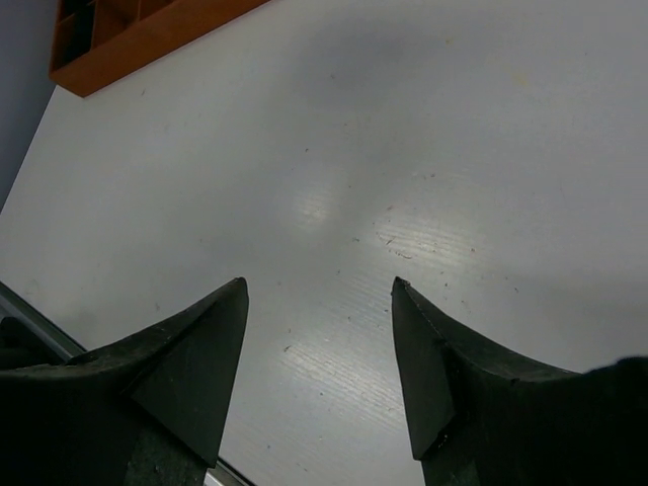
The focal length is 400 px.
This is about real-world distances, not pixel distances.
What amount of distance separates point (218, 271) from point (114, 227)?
17.8 cm

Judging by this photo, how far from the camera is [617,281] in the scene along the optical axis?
244mm

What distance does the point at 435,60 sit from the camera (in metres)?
0.333

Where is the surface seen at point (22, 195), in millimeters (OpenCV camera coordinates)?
(-460, -67, 584)

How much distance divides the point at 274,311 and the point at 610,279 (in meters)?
0.248

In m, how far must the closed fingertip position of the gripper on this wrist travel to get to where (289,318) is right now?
0.198

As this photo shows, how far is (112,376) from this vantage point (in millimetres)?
62

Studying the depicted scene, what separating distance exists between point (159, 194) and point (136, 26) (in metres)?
0.201

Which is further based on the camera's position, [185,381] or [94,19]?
[94,19]

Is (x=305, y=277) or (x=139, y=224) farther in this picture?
(x=139, y=224)

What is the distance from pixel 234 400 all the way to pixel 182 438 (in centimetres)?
28.1

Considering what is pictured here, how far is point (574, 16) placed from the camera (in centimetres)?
29.2

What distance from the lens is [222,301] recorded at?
117 millimetres

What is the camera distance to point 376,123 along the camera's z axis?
34.5 cm

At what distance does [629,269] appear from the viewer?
0.795 ft

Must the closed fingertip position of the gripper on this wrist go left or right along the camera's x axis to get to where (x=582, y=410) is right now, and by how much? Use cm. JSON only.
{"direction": "right", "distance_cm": 3.0}

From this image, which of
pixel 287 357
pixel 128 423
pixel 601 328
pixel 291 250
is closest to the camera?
pixel 128 423

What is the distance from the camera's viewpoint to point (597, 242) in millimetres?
253

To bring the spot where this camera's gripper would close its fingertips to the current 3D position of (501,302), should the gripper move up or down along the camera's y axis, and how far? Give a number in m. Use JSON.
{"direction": "down", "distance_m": 0.023}

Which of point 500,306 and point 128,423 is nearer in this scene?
point 128,423

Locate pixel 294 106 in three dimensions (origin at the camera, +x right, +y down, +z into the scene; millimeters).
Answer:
(-37, -132, 390)

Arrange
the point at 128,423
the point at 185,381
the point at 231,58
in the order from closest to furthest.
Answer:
the point at 128,423, the point at 185,381, the point at 231,58

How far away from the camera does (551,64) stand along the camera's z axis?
11.47 inches

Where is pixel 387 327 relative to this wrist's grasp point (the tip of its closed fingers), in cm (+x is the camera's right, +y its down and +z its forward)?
(4.7, 4.7, 15.1)

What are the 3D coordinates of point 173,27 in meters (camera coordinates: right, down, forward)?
(-0.187, -0.252, 0.466)

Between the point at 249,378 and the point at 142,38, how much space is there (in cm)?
41.7

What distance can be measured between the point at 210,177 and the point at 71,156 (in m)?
0.273
